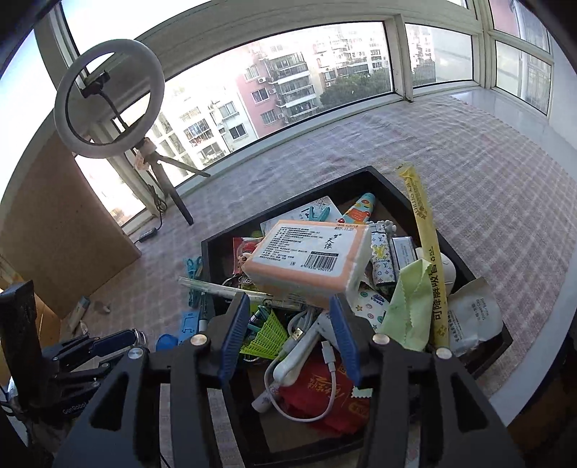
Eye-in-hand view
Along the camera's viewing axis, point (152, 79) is 26.3 cm out.
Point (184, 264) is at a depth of 40.1 cm.
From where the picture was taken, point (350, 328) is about 8.5 cm away.
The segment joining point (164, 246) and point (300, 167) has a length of 36.0 cm.
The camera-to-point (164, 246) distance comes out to 45.8 cm.
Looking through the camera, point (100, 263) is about 42.7 cm away.
